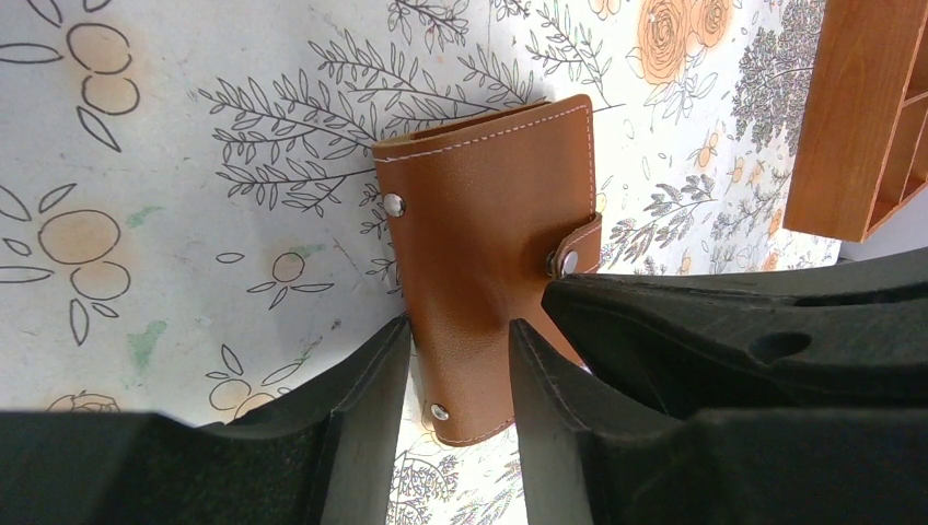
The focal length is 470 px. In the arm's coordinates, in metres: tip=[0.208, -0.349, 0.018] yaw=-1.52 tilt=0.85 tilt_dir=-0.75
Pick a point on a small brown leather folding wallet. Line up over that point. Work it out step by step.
Small brown leather folding wallet: at (488, 177)
Where the gripper would land: (459, 326)
Gap right in the picture ≈ 0.006 m
Gap up in the picture ≈ 0.047 m
Picture right, in the arm's axes = (cos(yaw), sin(yaw)) = (cos(-1.52), sin(-1.52)) = (0.051, -0.999)
Picture up, in the arm's axes = (-sin(yaw), cos(yaw)) = (0.999, 0.051)
Move = gap right × picture right + gap up × picture up = 0.006 × (0.051, -0.999) + 0.047 × (0.999, 0.051) = (0.047, -0.004) m
Target = tip + move = (0.208, -0.349) + (0.047, -0.004) = (0.255, -0.353) m
Length of the move = √(0.047² + (-0.004)²) = 0.047 m
Already lined up (within 0.02 m)? 0.047 ≥ 0.02, so no
